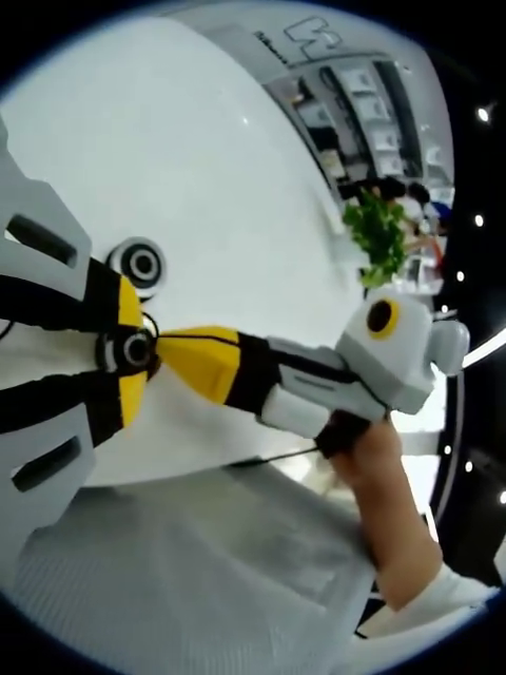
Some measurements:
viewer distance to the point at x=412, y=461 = 3.361 meters
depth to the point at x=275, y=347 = 0.150 meters
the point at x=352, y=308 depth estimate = 0.992 meters
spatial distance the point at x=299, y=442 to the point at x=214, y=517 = 0.239 meters
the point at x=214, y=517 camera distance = 0.163 meters
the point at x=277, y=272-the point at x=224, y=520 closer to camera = the point at x=224, y=520
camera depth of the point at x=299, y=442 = 0.367 meters
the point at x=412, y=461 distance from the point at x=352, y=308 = 4.723 meters
